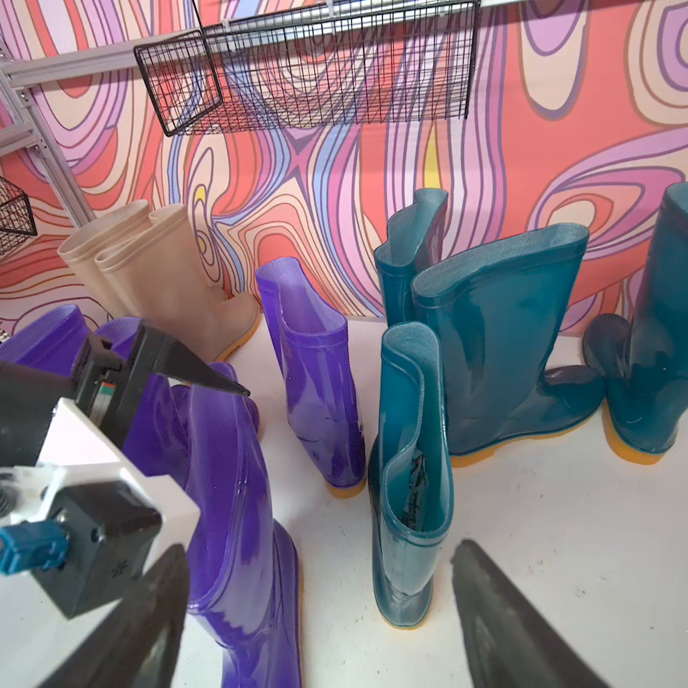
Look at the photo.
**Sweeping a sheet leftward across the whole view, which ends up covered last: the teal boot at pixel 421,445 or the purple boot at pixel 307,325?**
the purple boot

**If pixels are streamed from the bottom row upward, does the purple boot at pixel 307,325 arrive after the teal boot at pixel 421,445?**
yes

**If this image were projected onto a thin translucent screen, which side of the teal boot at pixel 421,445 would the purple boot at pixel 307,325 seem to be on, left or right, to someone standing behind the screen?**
right

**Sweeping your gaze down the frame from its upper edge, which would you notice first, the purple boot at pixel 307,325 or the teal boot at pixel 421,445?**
the purple boot

